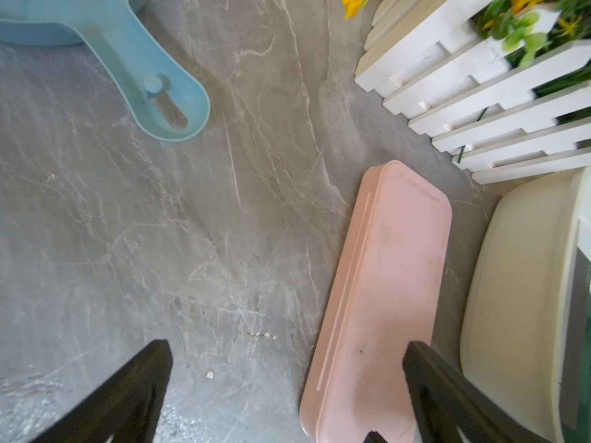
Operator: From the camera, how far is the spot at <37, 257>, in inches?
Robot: Depth: 4.8 inches.
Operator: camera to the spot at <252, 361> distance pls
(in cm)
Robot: Roughly 17.0 centimetres from the viewpoint.
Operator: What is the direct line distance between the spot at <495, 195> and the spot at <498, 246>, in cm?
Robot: The distance is about 8.1 centimetres.
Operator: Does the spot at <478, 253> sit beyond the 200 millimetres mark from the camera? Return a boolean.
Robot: true
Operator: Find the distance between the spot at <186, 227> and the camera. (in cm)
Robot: The spot at <186, 227> sits about 15.6 centimetres away.
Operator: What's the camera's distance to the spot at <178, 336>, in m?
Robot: Roughly 0.151 metres from the viewpoint.
